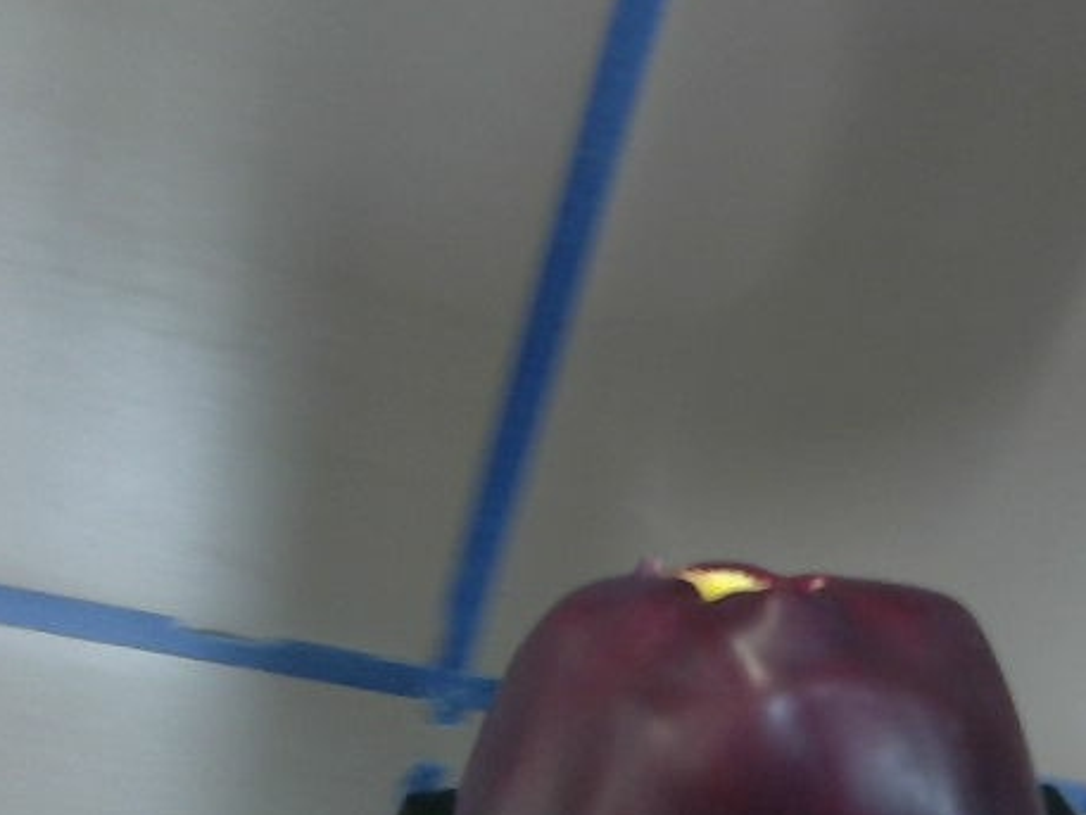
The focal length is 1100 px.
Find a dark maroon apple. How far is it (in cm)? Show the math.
Pixel: (747, 785)
Edges: (462, 782), (1034, 782)
Apparent size = 1034 − 462 = 572 px
Real size ≈ 7.5 cm
Depth = focal length × real size ÷ apparent size = 1100 × 7.5 ÷ 572 = 14.4 cm
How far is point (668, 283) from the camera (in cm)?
24.4
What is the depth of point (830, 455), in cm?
26.2
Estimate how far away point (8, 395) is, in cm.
23.6
